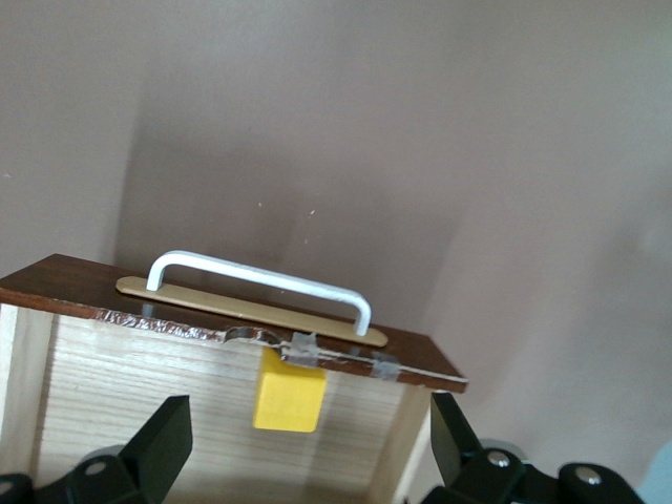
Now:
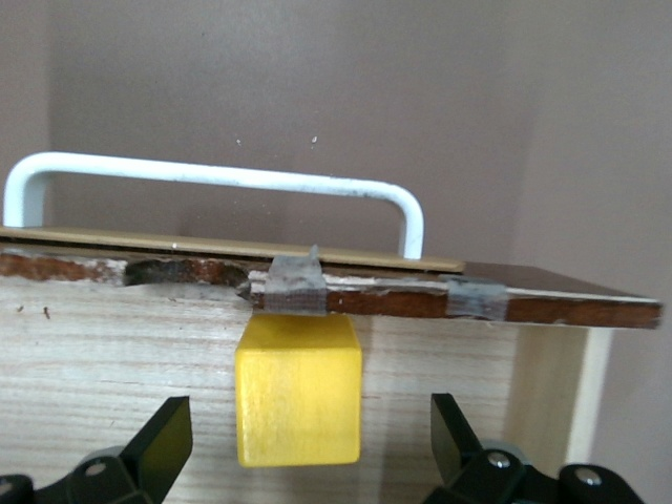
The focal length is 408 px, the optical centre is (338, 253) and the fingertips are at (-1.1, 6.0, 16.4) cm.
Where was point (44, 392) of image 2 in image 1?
[132, 368]
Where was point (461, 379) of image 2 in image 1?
[374, 391]
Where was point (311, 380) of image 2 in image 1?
[298, 391]
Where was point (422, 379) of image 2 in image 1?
[353, 388]
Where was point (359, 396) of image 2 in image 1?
[320, 402]
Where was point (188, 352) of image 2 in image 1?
[222, 357]
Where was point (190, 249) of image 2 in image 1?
[248, 318]
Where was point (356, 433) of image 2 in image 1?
[315, 418]
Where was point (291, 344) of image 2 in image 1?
[291, 372]
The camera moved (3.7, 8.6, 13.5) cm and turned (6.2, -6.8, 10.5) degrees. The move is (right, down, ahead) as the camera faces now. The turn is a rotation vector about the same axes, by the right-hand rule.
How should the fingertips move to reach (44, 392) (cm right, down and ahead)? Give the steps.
Same point in image 1: (132, 368)
Lens distortion: small
Corrected for the turn = (132, 368) rotated by (-6.2, 6.8, -10.5) degrees = (210, 442)
Disparity in x = 210 - 44 = 166 px
Pixels from centre = 210 - 338 = -128 px
Depth = (focal length * move right - pixels from centre * move ahead) / disparity = (408 * 3.7 - (-128) * 13.5) / 166 = (1509.6 - (-1728)) / 166 = 3237.6 / 166 = 19.5 cm
Right of the camera: about -14.3 cm
Down from the camera: about 6.7 cm
Offset = (right, down, depth) - fingertips = (-14.3, 6.7, 19.5) - (-1.1, 6.0, 16.4) = (-13.2, 0.7, 3.1) cm
If I closed now, would that point be between the fingertips? no
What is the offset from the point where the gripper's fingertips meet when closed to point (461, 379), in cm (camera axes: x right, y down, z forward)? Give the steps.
Same point in image 1: (374, 391)
Lens distortion: small
Corrected for the turn = (374, 391) rotated by (-6.2, 6.8, -10.5) degrees = (457, 432)
Disparity in y = 432 - 379 = 53 px
Pixels from centre = 432 - 253 = 179 px
Depth = (focal length * move down - pixels from centre * move ahead) / disparity = (408 * 8.6 - 179 * 13.5) / 53 = (3508.8 - 2416.5) / 53 = 1092.3 / 53 = 20.6 cm
Right of the camera = (x - centre x) * depth / focal length = (461 - 338) * 20.6 / 408 = 6.2 cm
Down from the camera = (y - centre y) * depth / focal length = (379 - 253) * 20.6 / 408 = 6.4 cm
Offset = (right, down, depth) - fingertips = (6.2, 6.4, 20.6) - (-1.1, 6.0, 16.4) = (7.3, 0.4, 4.2) cm
If I closed now, would that point be between the fingertips? no
